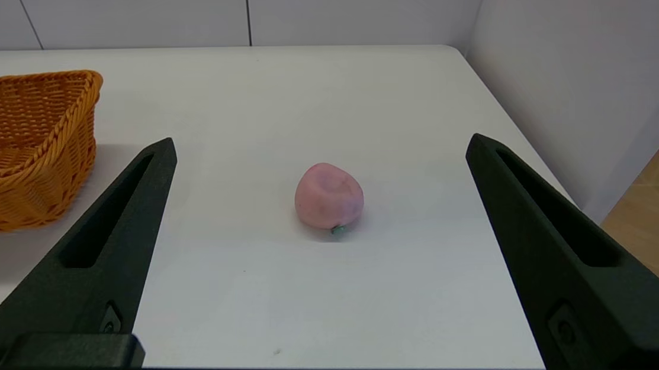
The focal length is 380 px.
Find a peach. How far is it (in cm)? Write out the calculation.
Pixel: (328, 192)
Endpoints: (298, 184), (359, 214)
Size in pixels = √((359 − 298)² + (214 − 184)²) = 68 px
True size ≈ 5.8 cm
Distance = focal length × true size / size in pixels = 380 × 5.8 / 68 = 32.4 cm
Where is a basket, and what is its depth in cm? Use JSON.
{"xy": [2, 140], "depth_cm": 44.8}
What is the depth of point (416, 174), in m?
0.404
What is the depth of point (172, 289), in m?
0.302
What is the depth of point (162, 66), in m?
0.644
